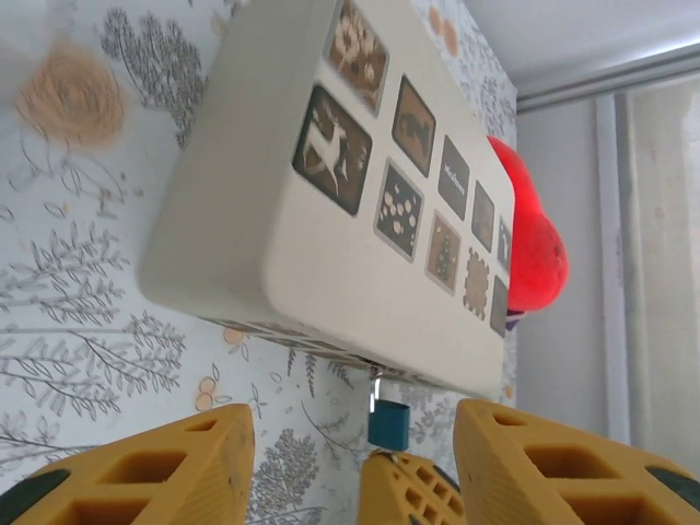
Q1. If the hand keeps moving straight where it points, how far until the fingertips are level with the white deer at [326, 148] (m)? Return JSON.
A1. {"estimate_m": 0.094}

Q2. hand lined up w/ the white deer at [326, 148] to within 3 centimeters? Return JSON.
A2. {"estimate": false}

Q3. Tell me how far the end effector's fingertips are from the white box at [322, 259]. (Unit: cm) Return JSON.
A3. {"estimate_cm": 7.3}

